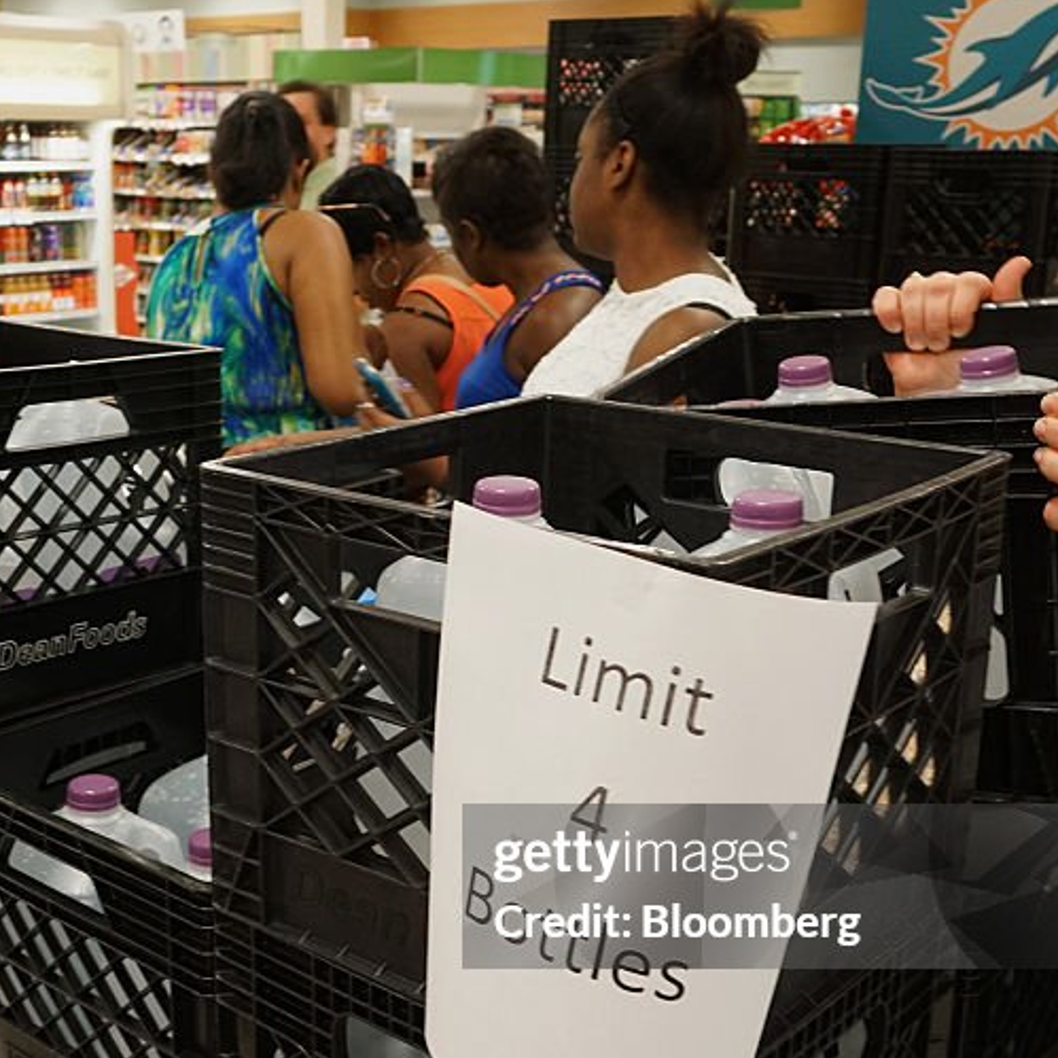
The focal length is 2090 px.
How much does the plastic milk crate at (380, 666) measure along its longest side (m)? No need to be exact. 0.37 metres
